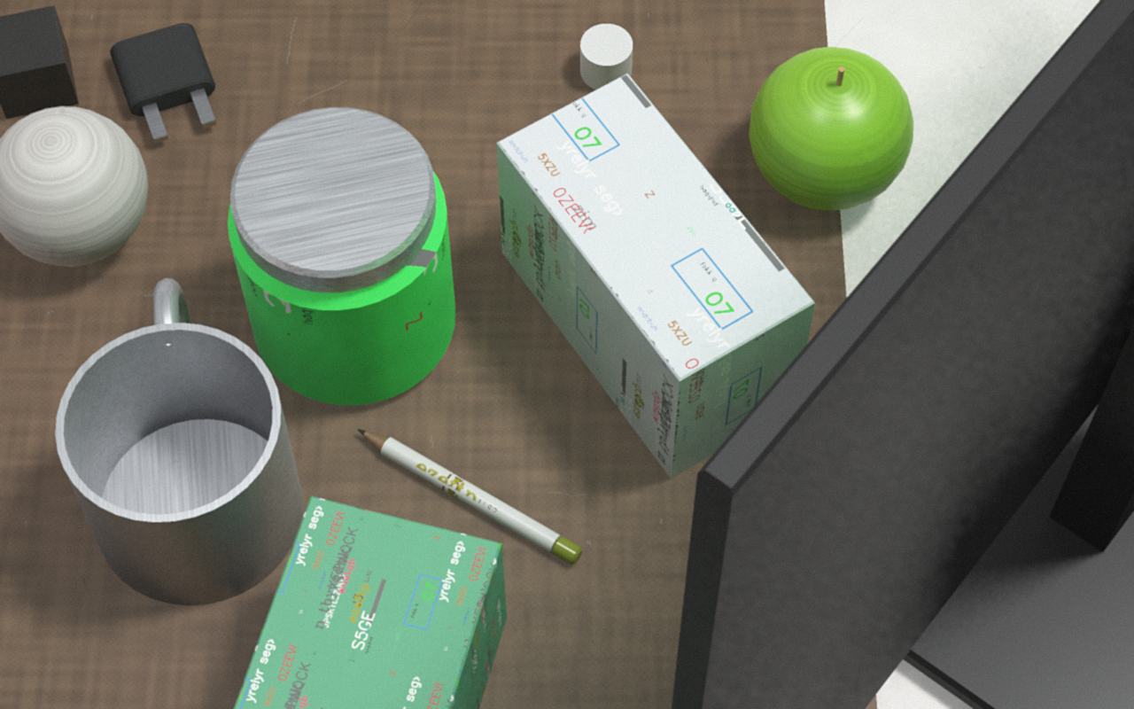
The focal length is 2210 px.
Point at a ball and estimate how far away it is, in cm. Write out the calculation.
Pixel: (70, 186)
Opposite edges: (74, 107), (74, 266)
Apparent size = 266 − 107 = 159 px
Real size ≈ 6.5 cm
Depth = focal length × real size ÷ apparent size = 2210 × 6.5 ÷ 159 = 90.3 cm
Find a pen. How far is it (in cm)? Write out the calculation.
Pixel: (476, 497)
Opposite edges: (358, 429), (579, 558)
Apparent size = √((579 − 358)² + (558 − 429)²) = 256 px
Real size ≈ 10.7 cm
Depth = focal length × real size ÷ apparent size = 2210 × 10.7 ÷ 256 = 92.4 cm
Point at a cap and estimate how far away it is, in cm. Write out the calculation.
Pixel: (605, 55)
Opposite edges: (580, 56), (632, 56)
Apparent size = 632 − 580 = 52 px
Real size ≈ 2.3 cm
Depth = focal length × real size ÷ apparent size = 2210 × 2.3 ÷ 52 = 97.8 cm
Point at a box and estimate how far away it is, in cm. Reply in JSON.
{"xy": [648, 270], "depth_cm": 84.6}
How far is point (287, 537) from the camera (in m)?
0.871
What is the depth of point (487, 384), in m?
0.917
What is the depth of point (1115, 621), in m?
0.854
